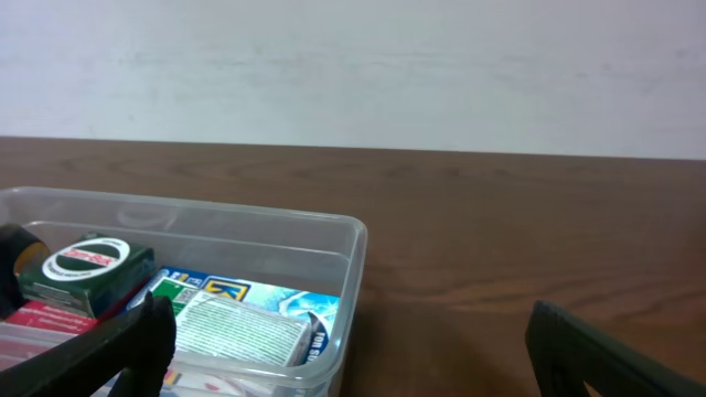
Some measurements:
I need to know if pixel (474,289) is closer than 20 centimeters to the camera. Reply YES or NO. NO.
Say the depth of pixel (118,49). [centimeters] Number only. 58.7
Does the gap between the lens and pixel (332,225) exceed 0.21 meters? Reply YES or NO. YES.
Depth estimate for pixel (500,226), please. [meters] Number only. 0.420
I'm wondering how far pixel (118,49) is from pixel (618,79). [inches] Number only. 30.9
